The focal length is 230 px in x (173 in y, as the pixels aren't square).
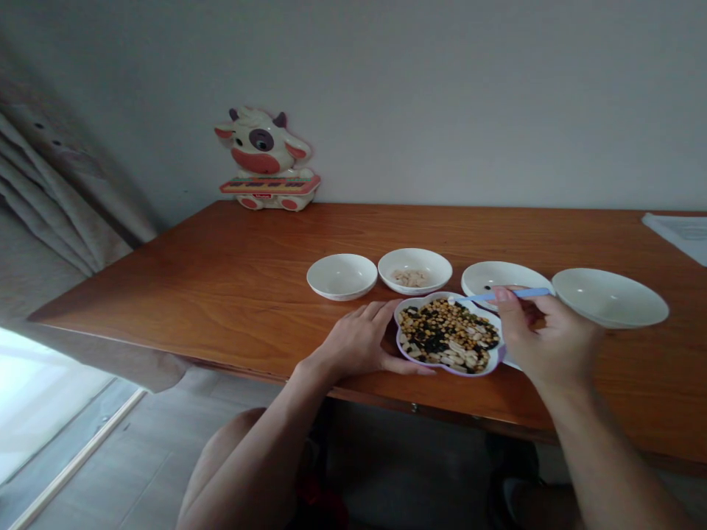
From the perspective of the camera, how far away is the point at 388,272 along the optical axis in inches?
16.19

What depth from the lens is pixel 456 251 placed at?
19.06 inches

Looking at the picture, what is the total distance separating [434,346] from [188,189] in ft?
3.145

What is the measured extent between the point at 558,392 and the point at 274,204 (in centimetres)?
75.8

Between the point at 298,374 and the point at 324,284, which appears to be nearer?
the point at 298,374

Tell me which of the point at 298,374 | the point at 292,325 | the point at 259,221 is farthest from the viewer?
the point at 259,221

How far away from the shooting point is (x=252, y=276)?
48.1 centimetres

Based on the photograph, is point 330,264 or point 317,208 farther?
point 317,208

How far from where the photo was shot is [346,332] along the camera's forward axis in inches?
11.96

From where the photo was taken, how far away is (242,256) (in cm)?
54.7

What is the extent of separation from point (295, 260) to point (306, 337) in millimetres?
234

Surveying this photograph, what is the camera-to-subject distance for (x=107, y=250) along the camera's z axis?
54.8cm

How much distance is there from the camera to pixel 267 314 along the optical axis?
0.399m

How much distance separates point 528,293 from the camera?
0.235m

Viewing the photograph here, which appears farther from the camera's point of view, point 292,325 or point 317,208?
point 317,208

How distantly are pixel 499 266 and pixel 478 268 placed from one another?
1.21 inches

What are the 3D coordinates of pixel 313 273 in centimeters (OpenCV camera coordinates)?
(-6.9, 1.8, 39.0)

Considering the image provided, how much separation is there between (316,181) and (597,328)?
2.186 ft

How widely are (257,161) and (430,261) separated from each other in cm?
56.2

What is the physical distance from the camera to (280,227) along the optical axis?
648mm

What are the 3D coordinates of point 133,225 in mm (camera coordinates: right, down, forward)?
(-568, -135, 584)

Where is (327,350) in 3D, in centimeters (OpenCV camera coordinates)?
(-3.2, 14.2, 28.6)

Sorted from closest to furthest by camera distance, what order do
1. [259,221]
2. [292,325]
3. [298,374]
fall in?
[298,374] < [292,325] < [259,221]
